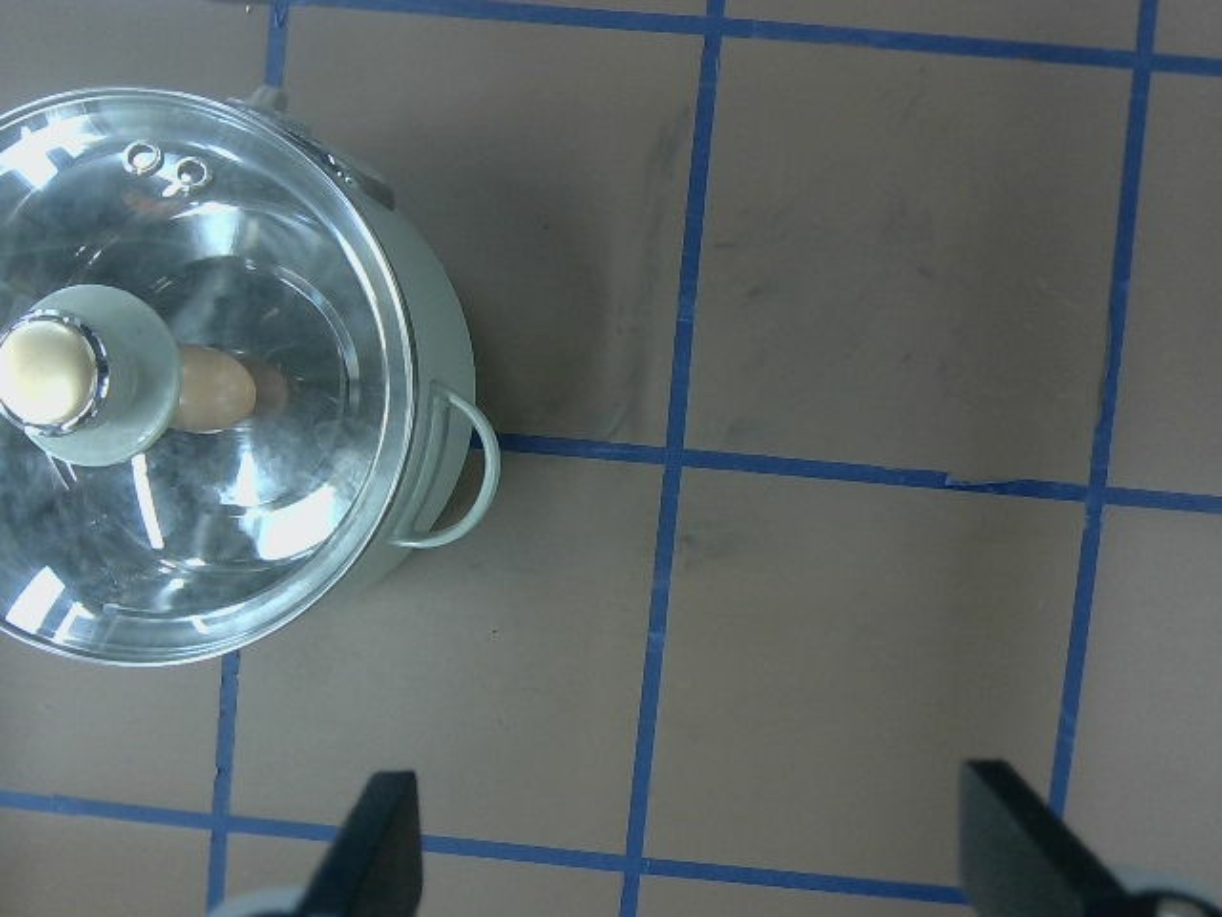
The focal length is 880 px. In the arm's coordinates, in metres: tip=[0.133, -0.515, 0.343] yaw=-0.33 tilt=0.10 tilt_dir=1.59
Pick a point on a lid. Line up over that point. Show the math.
Lid: at (205, 358)
Going straight down, the gripper lands at: (659, 560)
Gap right in the picture: about -0.213 m
Gap up in the picture: about 0.109 m
Picture right, in the arm's axes = (cos(yaw), sin(yaw)) = (cos(-0.33), sin(-0.33)) = (0.946, -0.324)
Picture up, in the arm's axes = (-sin(yaw), cos(yaw)) = (0.324, 0.946)
Move = gap right * picture right + gap up * picture up = -0.213 * (0.946, -0.324) + 0.109 * (0.324, 0.946) = (-0.166, 0.172) m
New position = tip + move = (0.133, -0.515) + (-0.166, 0.172) = (-0.033, -0.343) m
Length of the move = sqrt((-0.166)^2 + 0.172^2) = 0.239 m
Lined up before moving (within 0.02 m)? 0.239 >= 0.02, so no
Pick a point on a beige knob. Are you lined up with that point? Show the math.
Beige knob: at (48, 367)
Going straight down, the gripper lands at: (659, 560)
Gap right in the picture: about -0.212 m
Gap up in the picture: about 0.093 m
Picture right, in the arm's axes = (cos(yaw), sin(yaw)) = (cos(-0.33), sin(-0.33)) = (0.946, -0.324)
Picture up, in the arm's axes = (-sin(yaw), cos(yaw)) = (0.324, 0.946)
Move = gap right * picture right + gap up * picture up = -0.212 * (0.946, -0.324) + 0.093 * (0.324, 0.946) = (-0.170, 0.157) m
New position = tip + move = (0.133, -0.515) + (-0.170, 0.157) = (-0.037, -0.358) m
Length of the move = sqrt((-0.170)^2 + 0.157^2) = 0.231 m
Lined up (within 0.02 m)? 0.231 >= 0.02, so no
